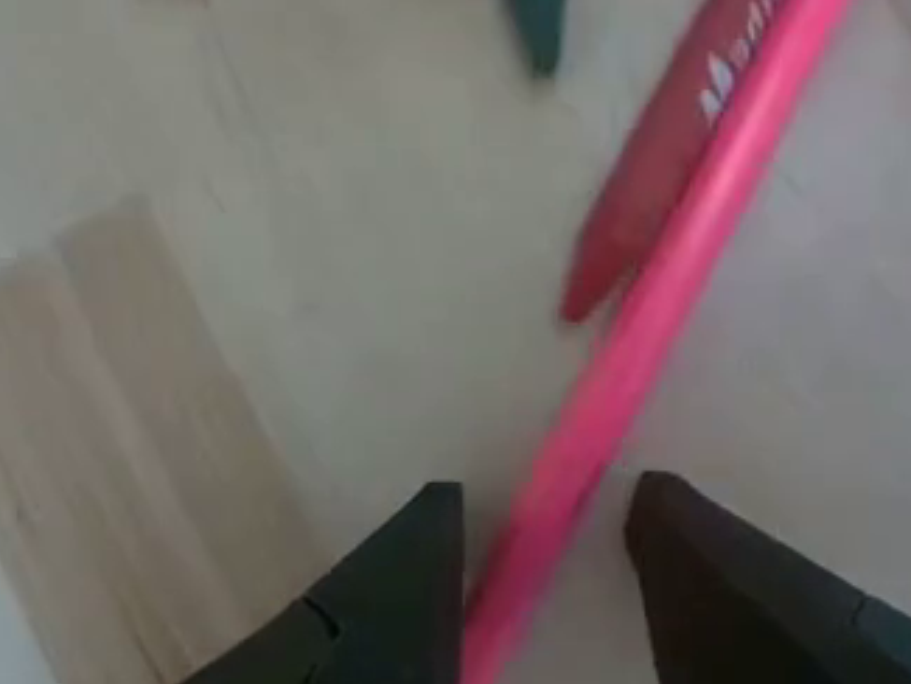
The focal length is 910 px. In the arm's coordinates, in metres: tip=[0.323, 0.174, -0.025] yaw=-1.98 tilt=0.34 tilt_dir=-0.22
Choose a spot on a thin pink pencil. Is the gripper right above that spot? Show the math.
Thin pink pencil: at (612, 388)
Going straight down, the gripper lands at: (556, 521)
Offset right in the image ≈ 0.005 m
Offset up in the image ≈ 0.016 m
Image right, in the arm's axes = (cos(yaw), sin(yaw)) = (cos(-1.98), sin(-1.98)) = (-0.398, -0.917)
Image up, in the arm's axes = (-sin(yaw), cos(yaw)) = (0.917, -0.398)
Move = offset right × image right + offset up × image up = 0.005 × (-0.398, -0.917) + 0.016 × (0.917, -0.398) = (0.013, -0.011) m
New position = tip + move = (0.323, 0.174) + (0.013, -0.011) = (0.336, 0.163) m
Distance to move = √(0.013² + (-0.011)²) = 0.017 m
Lined up (within 0.02 m)? 0.017 < 0.02, so yes
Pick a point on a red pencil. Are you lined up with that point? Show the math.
Red pencil: at (674, 130)
Going straight down, the gripper lands at: (556, 521)
Offset right in the image ≈ 0.011 m
Offset up in the image ≈ 0.044 m
Image right, in the arm's axes = (cos(yaw), sin(yaw)) = (cos(-1.98), sin(-1.98)) = (-0.398, -0.917)
Image up, in the arm's axes = (-sin(yaw), cos(yaw)) = (0.917, -0.398)
Move = offset right × image right + offset up × image up = 0.011 × (-0.398, -0.917) + 0.044 × (0.917, -0.398) = (0.036, -0.028) m
New position = tip + move = (0.323, 0.174) + (0.036, -0.028) = (0.359, 0.146) m
Distance to move = √(0.036² + (-0.028)²) = 0.046 m
Lined up (within 0.02 m)? 0.046 ≥ 0.02, so no
